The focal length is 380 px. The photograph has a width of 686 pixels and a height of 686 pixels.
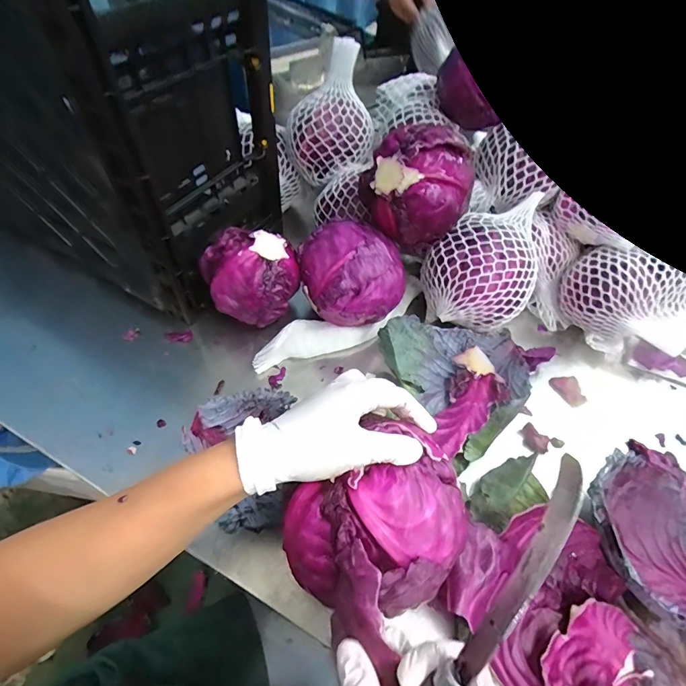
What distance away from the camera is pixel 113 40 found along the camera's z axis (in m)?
0.245

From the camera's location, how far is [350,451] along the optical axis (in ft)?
0.841

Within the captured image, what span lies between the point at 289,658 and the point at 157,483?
349 mm

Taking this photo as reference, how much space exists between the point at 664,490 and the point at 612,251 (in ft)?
0.905

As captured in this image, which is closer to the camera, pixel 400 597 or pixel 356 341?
pixel 400 597

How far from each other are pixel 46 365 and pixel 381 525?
0.966 meters

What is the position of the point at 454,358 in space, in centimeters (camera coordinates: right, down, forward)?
(12.9, 1.8, 44.8)

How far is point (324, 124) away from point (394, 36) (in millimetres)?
575

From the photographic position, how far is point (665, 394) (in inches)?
19.02

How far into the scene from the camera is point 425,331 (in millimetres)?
440

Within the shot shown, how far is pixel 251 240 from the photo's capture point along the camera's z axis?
0.424 meters

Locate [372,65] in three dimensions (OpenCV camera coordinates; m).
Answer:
(0.065, -0.605, 0.840)

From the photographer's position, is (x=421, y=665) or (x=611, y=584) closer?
(x=421, y=665)

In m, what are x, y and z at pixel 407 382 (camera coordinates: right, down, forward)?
(0.072, 0.044, 0.433)

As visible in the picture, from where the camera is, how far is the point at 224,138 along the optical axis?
0.441 metres

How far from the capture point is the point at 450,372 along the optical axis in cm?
45.8

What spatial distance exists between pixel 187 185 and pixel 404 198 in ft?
0.764

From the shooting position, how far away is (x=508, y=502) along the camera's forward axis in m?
0.370

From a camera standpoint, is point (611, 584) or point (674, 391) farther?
point (674, 391)

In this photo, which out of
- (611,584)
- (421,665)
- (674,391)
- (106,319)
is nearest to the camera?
(421,665)

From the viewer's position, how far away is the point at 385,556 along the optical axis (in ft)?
0.830

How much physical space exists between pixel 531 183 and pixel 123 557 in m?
0.556

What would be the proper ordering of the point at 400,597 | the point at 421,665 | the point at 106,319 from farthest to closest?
the point at 106,319, the point at 400,597, the point at 421,665
